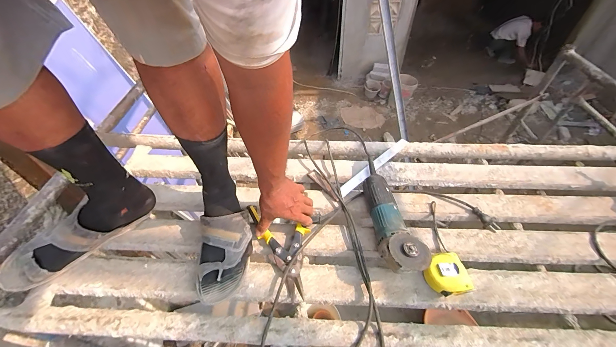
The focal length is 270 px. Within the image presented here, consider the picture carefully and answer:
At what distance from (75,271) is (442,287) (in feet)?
2.346

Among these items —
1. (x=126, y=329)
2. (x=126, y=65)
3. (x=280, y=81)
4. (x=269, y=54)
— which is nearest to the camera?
(x=269, y=54)

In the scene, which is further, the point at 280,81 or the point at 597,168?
the point at 597,168

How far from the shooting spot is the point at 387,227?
1.766 feet

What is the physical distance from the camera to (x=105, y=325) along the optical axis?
0.469 m

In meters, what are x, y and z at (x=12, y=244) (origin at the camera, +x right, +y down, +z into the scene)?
(-0.647, 0.156, 0.585)

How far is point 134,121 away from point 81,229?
4.257 ft

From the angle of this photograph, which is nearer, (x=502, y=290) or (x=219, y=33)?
(x=219, y=33)

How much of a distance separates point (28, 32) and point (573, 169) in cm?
116.4

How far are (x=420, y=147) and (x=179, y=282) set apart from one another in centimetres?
69.0

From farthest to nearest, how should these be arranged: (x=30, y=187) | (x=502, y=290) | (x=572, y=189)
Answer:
(x=30, y=187) > (x=572, y=189) > (x=502, y=290)

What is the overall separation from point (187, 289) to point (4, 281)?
0.319 m

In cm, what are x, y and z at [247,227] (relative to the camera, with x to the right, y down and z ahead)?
(-12.9, 11.6, 57.1)

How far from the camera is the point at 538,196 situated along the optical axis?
65.3 cm

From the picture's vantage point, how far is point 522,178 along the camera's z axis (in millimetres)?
691

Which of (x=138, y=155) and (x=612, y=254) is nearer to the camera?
(x=612, y=254)

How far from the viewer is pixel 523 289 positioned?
517 mm

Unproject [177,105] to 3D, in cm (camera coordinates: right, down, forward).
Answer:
(-19.8, -10.3, 40.4)

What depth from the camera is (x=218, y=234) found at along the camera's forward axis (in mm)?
530

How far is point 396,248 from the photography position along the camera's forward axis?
1.591 feet

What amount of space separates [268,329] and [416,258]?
0.945ft

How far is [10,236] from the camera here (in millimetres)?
591

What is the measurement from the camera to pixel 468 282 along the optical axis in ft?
1.634
